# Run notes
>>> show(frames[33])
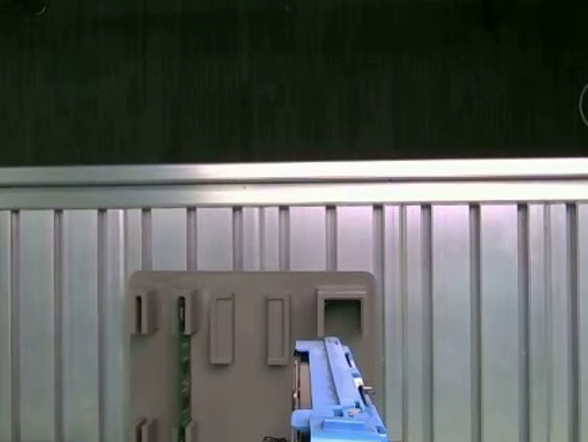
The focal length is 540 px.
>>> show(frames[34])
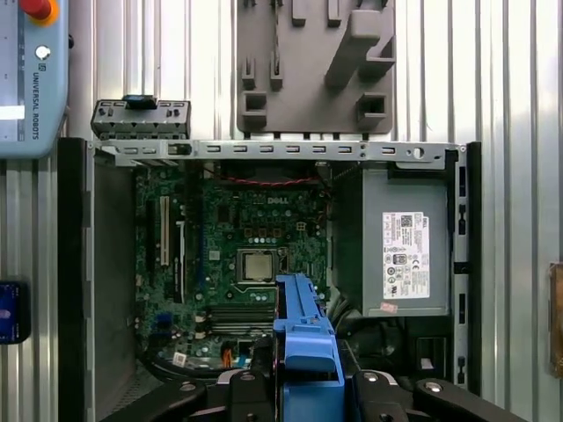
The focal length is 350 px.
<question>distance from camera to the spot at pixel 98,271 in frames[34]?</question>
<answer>32.0 centimeters.</answer>
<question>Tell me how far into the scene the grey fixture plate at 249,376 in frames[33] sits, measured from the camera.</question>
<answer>Estimated at 44.1 centimeters.</answer>
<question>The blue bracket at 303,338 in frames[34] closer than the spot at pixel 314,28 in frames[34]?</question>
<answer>Yes</answer>
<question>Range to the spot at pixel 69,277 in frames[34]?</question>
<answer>The camera is 28.4 centimeters from the spot at pixel 69,277 in frames[34].</answer>
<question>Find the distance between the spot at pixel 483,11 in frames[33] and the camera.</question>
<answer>Its depth is about 126.0 centimeters.</answer>
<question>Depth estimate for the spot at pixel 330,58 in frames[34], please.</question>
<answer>Approximately 45.8 centimeters.</answer>
